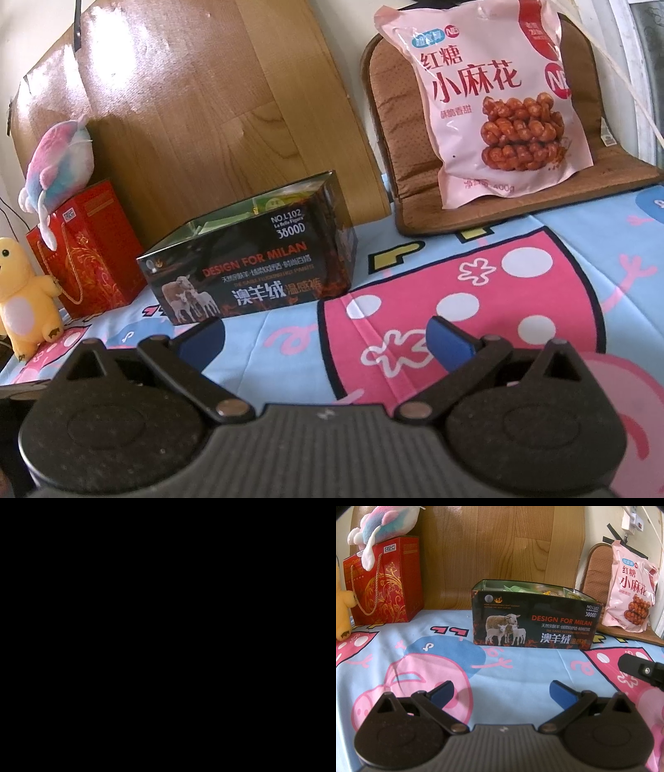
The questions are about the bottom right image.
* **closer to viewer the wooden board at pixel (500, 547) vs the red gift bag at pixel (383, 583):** The red gift bag.
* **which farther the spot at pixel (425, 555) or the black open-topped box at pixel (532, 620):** The spot at pixel (425, 555).
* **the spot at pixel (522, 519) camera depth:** 258 mm.
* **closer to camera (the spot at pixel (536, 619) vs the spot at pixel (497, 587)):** The spot at pixel (536, 619).
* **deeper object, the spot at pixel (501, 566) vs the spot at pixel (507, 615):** The spot at pixel (501, 566).
